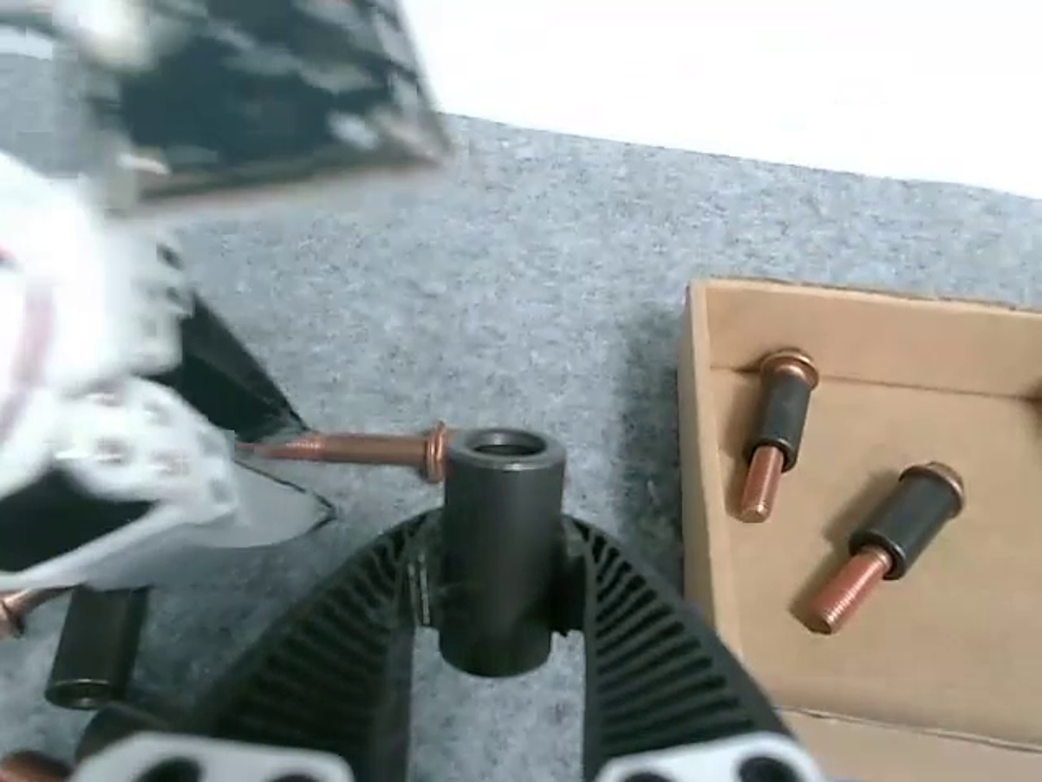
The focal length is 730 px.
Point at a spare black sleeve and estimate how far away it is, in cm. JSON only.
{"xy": [85, 655], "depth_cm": 18.4}
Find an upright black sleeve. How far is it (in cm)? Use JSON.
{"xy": [495, 487], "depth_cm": 10.9}
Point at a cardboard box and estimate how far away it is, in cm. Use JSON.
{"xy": [847, 326], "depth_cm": 26.7}
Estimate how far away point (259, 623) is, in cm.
20.5
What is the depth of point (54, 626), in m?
0.201
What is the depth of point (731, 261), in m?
0.338
